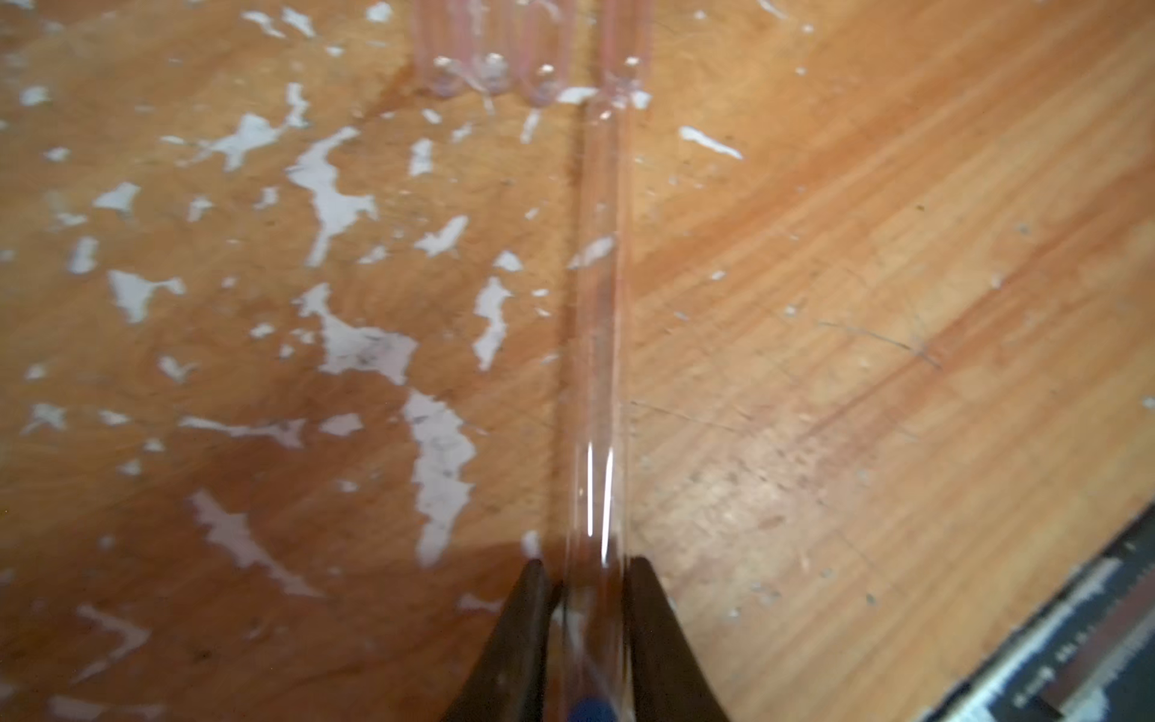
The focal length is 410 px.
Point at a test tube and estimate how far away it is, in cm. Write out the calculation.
Pixel: (595, 539)
Endpoints: (571, 408), (622, 408)
Apparent span = 622 - 571 = 51 px
Real span ≈ 1.3 cm
Depth = focal length * real span / apparent span = 410 * 1.3 / 51 = 10.5 cm
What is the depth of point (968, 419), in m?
0.113
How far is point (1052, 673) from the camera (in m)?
0.108
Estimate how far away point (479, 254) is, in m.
0.107
